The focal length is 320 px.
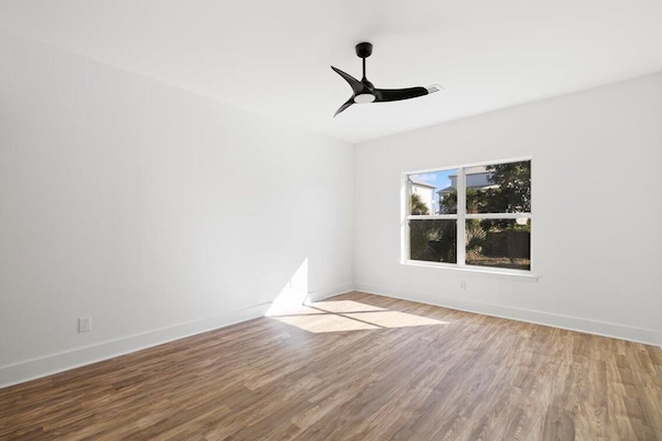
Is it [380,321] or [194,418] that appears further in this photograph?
[380,321]

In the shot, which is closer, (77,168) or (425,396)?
(425,396)

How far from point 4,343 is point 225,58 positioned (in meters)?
2.90

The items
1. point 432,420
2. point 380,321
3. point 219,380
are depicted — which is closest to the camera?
point 432,420

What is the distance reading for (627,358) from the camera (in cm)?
295

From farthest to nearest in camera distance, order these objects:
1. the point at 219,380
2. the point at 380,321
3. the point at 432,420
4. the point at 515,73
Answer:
the point at 380,321 > the point at 515,73 > the point at 219,380 > the point at 432,420

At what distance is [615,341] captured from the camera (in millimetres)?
3374

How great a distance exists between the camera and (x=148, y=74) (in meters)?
3.18

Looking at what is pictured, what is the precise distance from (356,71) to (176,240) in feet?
8.45

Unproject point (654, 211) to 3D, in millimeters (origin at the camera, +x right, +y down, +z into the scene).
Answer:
(3243, -95, 3268)

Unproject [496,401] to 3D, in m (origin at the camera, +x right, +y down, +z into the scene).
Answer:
(1.15, 1.26, 2.27)

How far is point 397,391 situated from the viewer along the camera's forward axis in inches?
94.6

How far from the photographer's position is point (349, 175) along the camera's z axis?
583 centimetres

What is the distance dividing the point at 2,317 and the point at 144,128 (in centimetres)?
196

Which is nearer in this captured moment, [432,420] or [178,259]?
[432,420]

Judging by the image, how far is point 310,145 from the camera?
200 inches

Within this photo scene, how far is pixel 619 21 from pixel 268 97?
125 inches

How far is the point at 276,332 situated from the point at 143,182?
7.05 feet

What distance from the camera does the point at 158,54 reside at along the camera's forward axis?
279cm

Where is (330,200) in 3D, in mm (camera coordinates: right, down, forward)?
(-15, -345, 5440)

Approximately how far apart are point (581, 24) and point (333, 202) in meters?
3.76

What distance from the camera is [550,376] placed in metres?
2.64

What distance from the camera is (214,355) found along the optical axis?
9.99 feet
